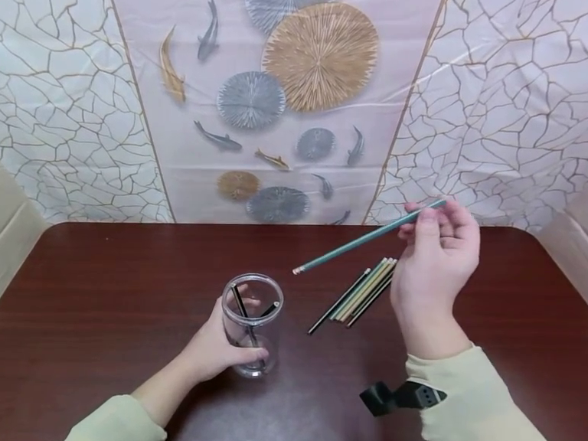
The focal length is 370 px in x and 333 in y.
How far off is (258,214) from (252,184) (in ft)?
0.313

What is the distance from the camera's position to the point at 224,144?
0.589 metres

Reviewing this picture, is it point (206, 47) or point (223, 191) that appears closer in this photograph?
point (206, 47)

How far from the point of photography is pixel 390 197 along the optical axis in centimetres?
71.7

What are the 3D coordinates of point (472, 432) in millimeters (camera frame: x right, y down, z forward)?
(147, 195, 330)

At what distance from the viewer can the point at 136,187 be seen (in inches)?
26.05

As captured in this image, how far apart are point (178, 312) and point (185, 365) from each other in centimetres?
19.3

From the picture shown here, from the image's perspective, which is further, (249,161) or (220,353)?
(249,161)

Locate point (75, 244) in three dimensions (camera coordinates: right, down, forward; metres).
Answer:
(-0.442, 0.055, 0.710)

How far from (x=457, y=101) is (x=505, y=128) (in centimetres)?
10.8

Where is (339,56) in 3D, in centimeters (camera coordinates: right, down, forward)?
(5.9, -23.9, 49.0)

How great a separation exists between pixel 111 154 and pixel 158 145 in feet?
0.277

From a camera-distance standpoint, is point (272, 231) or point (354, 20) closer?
point (354, 20)

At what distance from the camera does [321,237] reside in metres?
0.783

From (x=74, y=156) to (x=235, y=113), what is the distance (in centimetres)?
29.6

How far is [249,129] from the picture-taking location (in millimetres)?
568

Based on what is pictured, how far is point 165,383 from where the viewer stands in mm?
411

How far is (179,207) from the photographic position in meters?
0.735

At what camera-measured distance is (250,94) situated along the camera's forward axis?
52.1cm

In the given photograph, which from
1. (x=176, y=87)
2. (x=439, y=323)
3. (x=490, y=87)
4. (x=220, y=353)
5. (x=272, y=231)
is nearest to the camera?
(x=439, y=323)

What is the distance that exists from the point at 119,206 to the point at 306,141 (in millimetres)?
396

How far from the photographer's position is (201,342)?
1.506ft

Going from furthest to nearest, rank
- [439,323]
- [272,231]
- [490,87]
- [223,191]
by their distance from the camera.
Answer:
1. [272,231]
2. [223,191]
3. [490,87]
4. [439,323]
